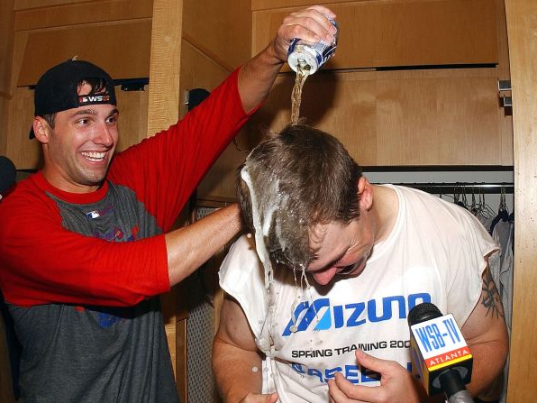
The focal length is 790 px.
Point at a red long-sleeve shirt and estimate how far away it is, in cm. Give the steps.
Pixel: (99, 260)
Endpoints: (4, 294), (245, 114)
Size in the image = sqrt((245 - 4)^2 + (294 - 114)^2) = 301 px
Physical size: about 66.1 cm
Distance from the camera = focal length * physical size / size in the image = 790 * 66.1 / 301 = 173.5 cm
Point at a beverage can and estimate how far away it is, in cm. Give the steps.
Pixel: (311, 53)
Endpoints: (288, 65), (337, 40)
Size in the image = sqrt((337 - 288)^2 + (65 - 40)^2) = 55 px
Physical size: about 11.3 cm
Distance from the camera = focal length * physical size / size in the image = 790 * 11.3 / 55 = 162.3 cm
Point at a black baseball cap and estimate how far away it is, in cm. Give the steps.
Pixel: (67, 87)
Endpoints: (34, 98), (110, 77)
Size in the image = sqrt((110 - 34)^2 + (98 - 77)^2) = 79 px
Physical size: about 18.6 cm
Distance from the camera = focal length * physical size / size in the image = 790 * 18.6 / 79 = 186.0 cm
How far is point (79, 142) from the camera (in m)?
1.843
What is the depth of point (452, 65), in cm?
252.4
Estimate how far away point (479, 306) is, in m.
1.669
